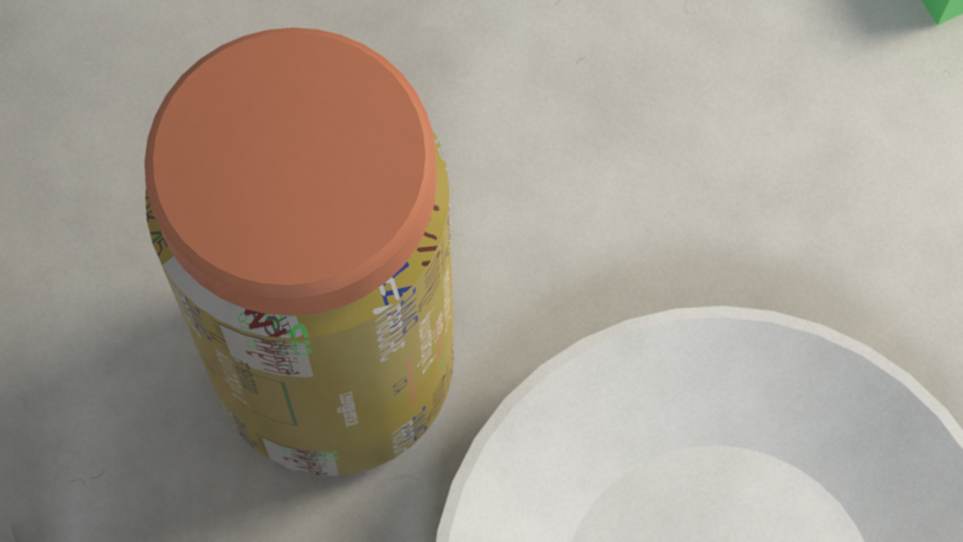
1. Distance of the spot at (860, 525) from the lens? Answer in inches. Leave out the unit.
20.8
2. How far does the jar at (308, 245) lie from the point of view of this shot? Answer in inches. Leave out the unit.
15.9
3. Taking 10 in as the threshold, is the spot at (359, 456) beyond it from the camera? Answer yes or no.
Yes
